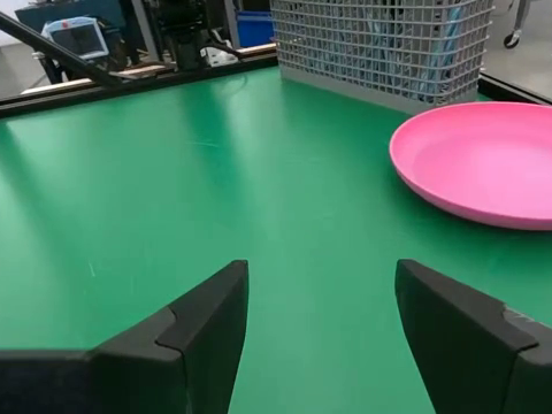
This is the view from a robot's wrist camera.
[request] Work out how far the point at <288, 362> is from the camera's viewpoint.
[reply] 20.8 cm
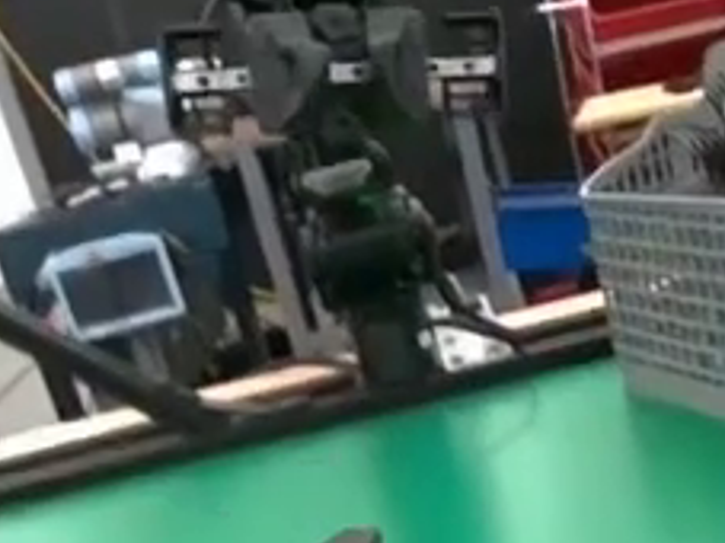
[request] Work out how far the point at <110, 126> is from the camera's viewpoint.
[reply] 284.7 cm
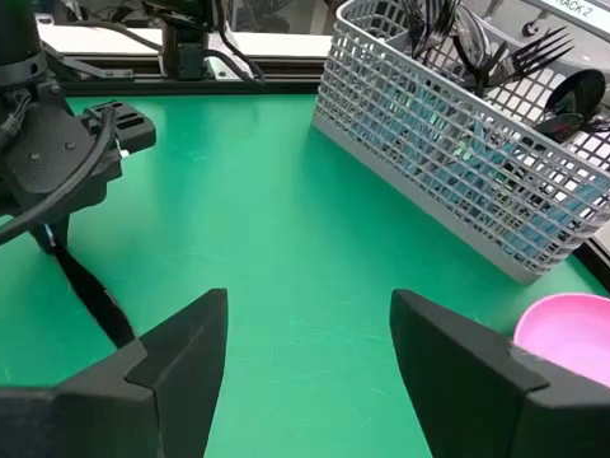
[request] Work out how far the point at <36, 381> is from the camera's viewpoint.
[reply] 25.1 cm
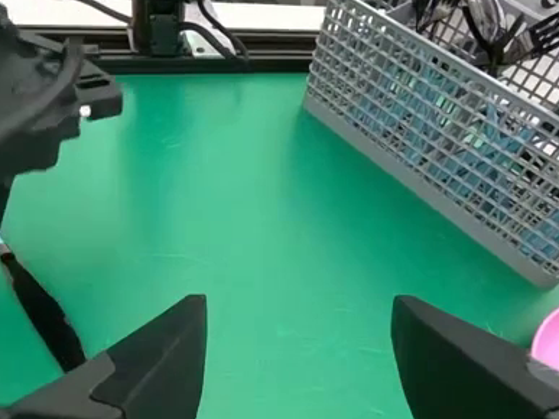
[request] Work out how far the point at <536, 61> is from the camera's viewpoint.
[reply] 40.4 cm
